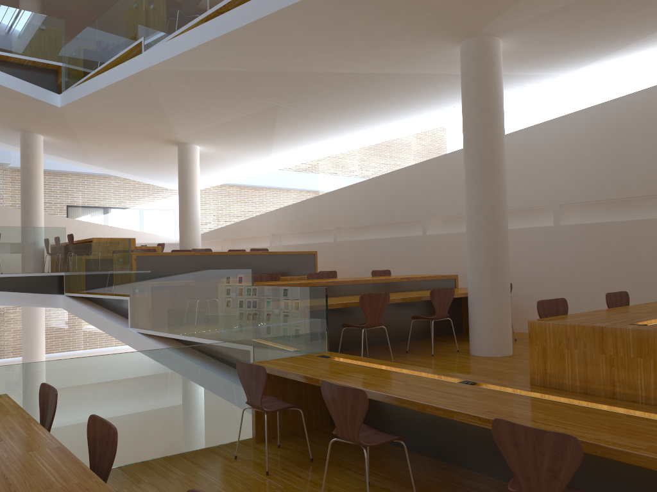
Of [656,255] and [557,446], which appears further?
[656,255]

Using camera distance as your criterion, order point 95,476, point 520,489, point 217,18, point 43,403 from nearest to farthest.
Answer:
point 95,476 → point 520,489 → point 43,403 → point 217,18

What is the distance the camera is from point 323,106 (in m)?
8.53

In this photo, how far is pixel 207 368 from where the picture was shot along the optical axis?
4250 mm

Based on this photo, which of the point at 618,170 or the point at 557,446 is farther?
the point at 618,170

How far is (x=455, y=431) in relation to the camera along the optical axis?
3741mm

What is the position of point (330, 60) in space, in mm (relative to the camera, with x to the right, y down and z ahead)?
(19, -2194, 6721)

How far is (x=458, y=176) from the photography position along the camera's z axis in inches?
328

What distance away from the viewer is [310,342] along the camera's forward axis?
477 cm

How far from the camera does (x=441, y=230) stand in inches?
350

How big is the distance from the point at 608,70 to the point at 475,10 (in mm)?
2532

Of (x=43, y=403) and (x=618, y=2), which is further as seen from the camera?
(x=618, y=2)

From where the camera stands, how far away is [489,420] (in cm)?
267

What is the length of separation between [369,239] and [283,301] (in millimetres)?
4715

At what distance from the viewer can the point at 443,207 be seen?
8.56 metres

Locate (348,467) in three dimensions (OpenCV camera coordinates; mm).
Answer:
(133, 1465, 3749)

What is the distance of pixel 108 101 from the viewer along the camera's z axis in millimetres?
8995

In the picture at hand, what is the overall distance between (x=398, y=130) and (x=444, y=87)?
1.90m

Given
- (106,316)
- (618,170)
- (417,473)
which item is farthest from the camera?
(106,316)

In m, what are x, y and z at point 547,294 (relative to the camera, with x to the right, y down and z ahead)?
(2.79, 0.62, 7.23)

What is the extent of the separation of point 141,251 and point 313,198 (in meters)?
3.57

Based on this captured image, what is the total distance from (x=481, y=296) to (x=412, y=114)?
4.00m

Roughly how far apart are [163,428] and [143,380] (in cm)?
39
